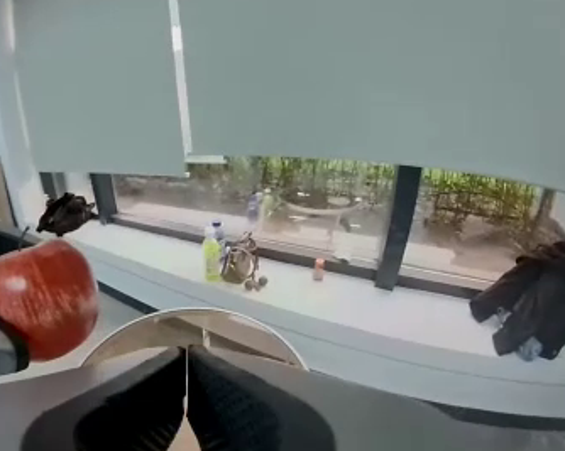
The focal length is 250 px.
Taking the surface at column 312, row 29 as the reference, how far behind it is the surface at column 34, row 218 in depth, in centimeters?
roughly 95.3 cm
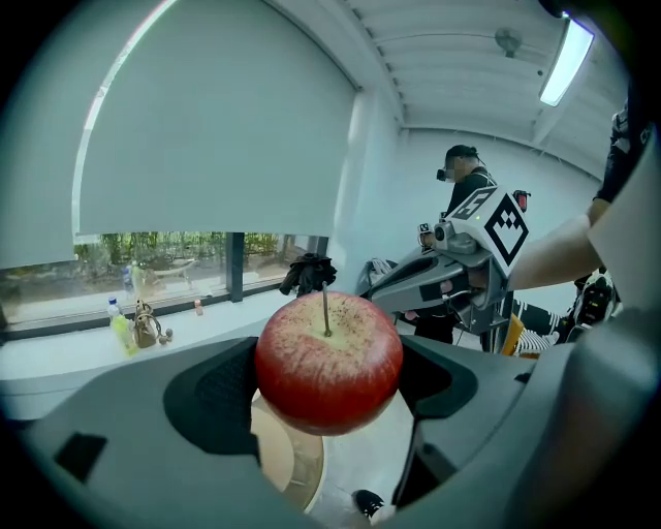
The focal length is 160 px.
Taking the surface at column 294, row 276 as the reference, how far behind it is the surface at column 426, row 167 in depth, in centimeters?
roughly 56.4 cm
